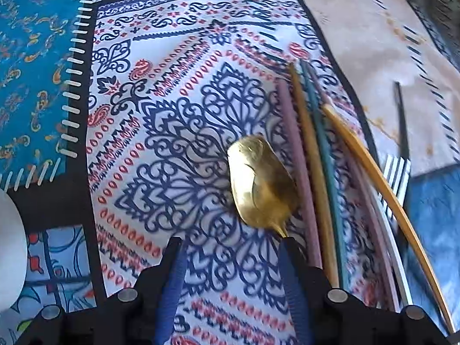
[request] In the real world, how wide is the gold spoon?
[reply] 3.2 centimeters.
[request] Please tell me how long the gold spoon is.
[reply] 5.2 centimeters.
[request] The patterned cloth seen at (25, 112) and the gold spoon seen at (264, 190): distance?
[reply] 16.4 centimeters.
